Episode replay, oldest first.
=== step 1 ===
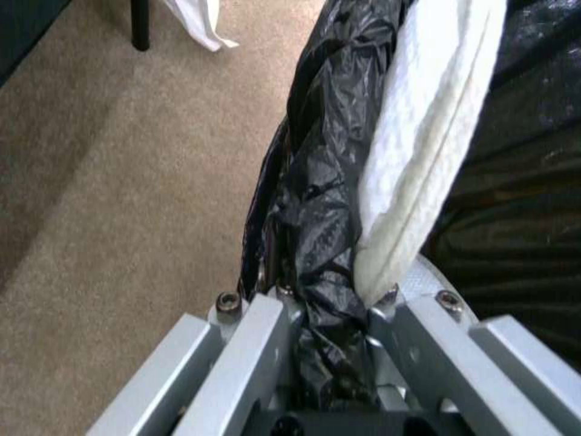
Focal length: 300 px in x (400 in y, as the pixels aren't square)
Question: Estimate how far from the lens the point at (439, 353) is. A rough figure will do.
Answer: 7 centimetres

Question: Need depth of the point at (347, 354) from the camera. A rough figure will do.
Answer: 9 centimetres

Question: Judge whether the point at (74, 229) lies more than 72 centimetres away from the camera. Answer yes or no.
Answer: No

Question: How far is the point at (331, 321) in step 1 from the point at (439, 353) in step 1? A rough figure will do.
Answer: 3 centimetres

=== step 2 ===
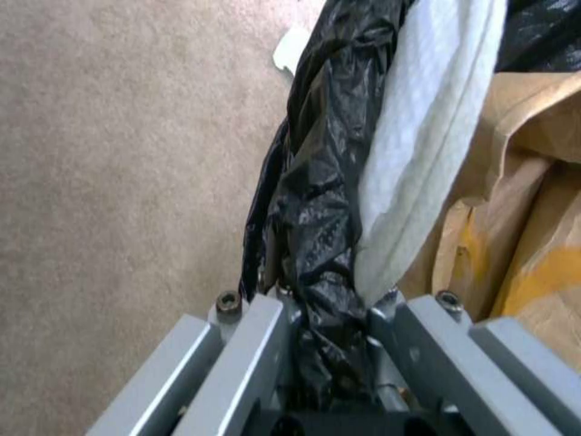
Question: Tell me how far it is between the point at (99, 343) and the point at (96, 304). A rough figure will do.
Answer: 3 centimetres

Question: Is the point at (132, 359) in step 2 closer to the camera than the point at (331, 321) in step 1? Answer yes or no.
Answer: No

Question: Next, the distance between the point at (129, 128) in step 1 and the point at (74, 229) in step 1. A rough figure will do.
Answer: 13 centimetres

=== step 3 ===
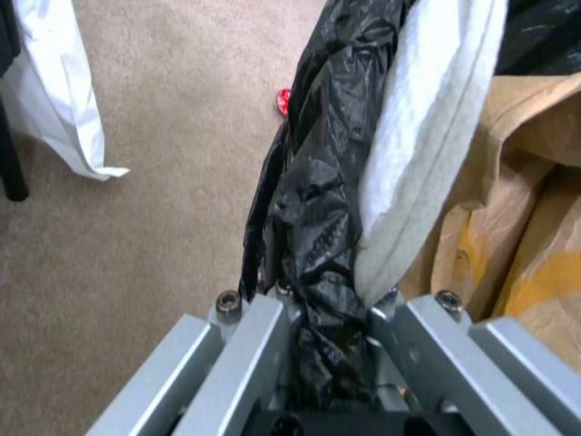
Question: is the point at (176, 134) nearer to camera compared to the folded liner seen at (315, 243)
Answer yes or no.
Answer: No

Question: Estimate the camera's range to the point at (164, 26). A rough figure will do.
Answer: 79 centimetres

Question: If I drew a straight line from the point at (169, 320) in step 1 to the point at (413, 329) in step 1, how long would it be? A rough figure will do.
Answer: 36 centimetres

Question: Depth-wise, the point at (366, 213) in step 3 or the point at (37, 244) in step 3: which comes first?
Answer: The point at (366, 213) in step 3

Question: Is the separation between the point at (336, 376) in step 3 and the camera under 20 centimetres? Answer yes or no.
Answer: Yes

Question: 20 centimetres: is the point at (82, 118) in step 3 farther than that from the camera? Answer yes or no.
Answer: Yes

